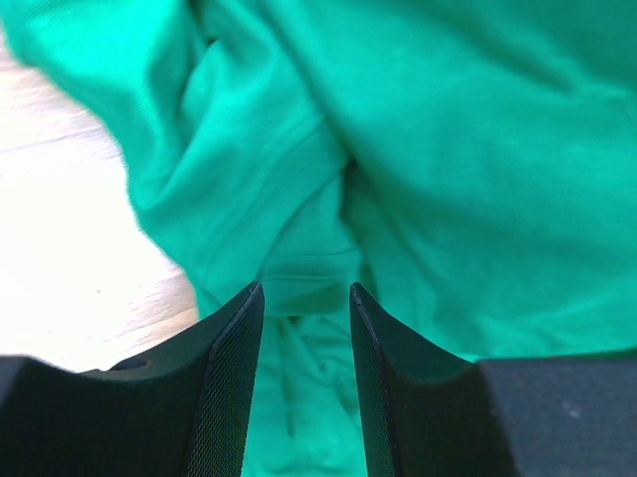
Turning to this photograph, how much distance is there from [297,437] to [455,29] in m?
0.185

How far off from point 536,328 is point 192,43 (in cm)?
17.6

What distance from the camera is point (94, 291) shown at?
185 millimetres

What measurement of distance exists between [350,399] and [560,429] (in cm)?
18.9

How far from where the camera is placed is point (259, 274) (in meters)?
0.157

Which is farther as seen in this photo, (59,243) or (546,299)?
(59,243)

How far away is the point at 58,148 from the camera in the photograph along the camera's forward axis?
0.177 m

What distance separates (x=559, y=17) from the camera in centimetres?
10.2

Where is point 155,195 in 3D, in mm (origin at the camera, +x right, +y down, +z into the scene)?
(-57, -17, 134)

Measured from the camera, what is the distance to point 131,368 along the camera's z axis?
0.235 ft

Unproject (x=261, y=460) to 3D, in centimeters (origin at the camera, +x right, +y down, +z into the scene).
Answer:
(-2.9, 10.5, 18.6)

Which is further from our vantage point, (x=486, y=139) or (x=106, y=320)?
(x=106, y=320)

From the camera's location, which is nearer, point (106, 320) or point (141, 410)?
point (141, 410)

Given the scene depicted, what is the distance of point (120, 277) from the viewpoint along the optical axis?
187mm

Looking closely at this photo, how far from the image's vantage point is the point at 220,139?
12.3 cm

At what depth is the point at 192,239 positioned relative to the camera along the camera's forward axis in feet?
0.487

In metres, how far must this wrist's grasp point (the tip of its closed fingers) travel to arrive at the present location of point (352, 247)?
0.029

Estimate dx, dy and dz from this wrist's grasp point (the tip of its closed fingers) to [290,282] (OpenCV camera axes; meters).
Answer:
(-0.007, -0.002, 0.014)

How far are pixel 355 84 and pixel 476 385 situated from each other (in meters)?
0.106

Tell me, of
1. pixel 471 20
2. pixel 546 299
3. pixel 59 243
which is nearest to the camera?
pixel 471 20

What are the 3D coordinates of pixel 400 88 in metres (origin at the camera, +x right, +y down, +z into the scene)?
(0.025, -0.048, 0.120)

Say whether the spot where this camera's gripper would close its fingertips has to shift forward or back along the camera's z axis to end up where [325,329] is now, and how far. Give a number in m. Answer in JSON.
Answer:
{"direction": "forward", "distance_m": 0.049}

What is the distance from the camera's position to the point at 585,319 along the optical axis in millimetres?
155

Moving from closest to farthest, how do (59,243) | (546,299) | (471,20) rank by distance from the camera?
(471,20)
(546,299)
(59,243)

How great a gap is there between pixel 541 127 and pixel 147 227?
13.8cm

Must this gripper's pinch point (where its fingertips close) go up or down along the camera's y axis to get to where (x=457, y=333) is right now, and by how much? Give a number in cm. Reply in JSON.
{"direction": "down", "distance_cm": 2.4}

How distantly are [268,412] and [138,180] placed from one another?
0.122m
